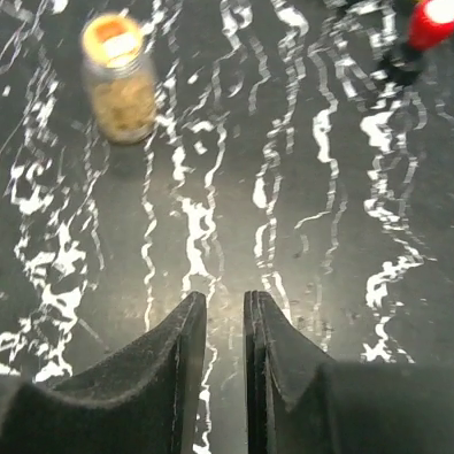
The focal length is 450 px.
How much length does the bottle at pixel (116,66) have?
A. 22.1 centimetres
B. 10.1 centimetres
B

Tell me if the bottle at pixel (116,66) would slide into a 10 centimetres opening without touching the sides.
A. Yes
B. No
A

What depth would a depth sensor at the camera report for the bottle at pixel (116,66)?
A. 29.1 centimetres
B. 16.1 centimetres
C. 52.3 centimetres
A

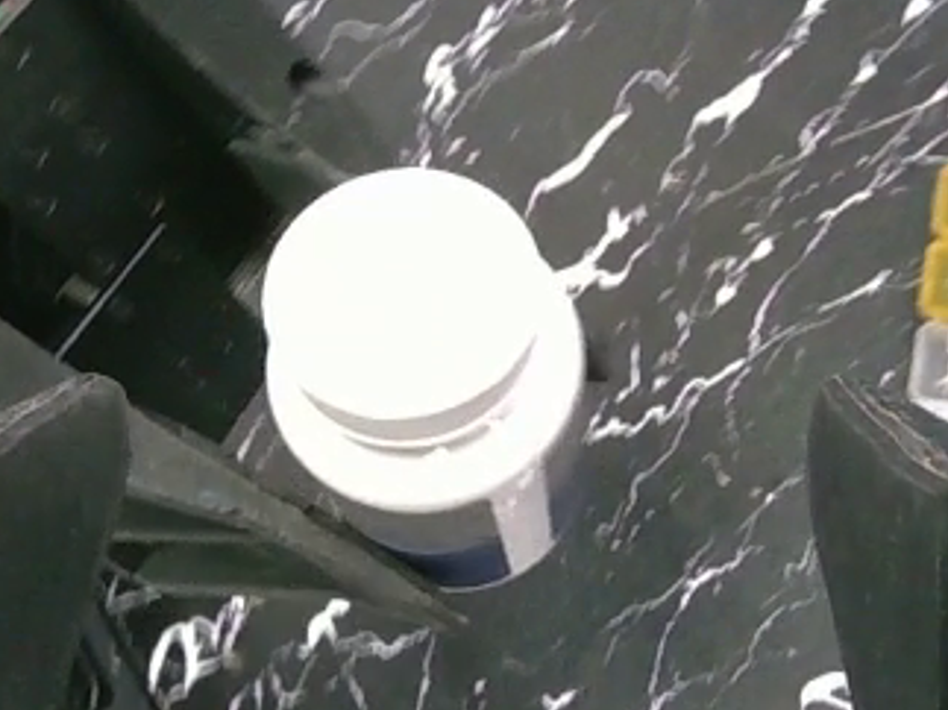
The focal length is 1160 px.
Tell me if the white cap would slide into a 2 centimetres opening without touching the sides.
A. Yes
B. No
B

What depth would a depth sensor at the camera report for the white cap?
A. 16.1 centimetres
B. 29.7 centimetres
A

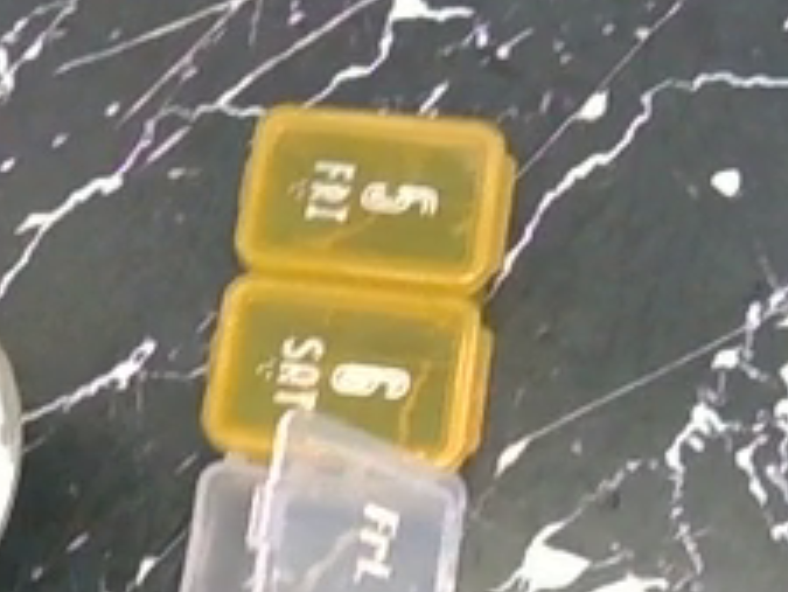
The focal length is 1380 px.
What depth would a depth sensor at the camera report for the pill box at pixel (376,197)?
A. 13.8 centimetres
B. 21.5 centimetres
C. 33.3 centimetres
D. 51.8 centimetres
B

